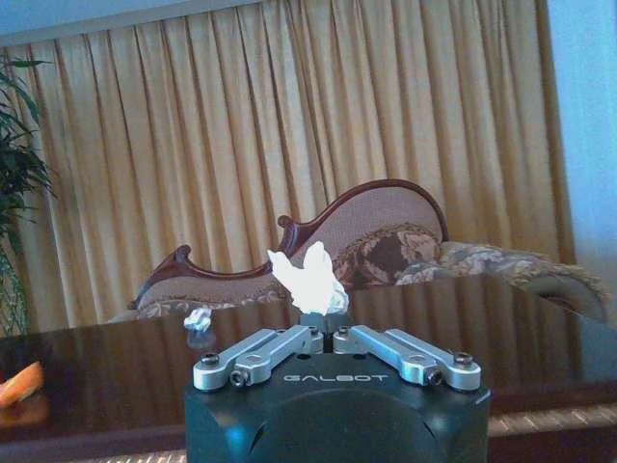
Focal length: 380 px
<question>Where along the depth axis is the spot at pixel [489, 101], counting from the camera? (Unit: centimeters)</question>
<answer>approximately 236.9cm</answer>
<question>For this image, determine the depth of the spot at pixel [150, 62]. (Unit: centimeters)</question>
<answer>approximately 246.7cm</answer>
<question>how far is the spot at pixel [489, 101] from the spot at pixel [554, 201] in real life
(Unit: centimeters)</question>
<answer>approximately 76.5cm</answer>
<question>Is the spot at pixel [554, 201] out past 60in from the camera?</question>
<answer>yes</answer>
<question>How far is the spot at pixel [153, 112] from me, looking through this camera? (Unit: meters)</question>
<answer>approximately 2.492m</answer>
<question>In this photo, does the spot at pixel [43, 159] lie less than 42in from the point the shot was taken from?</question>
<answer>no</answer>
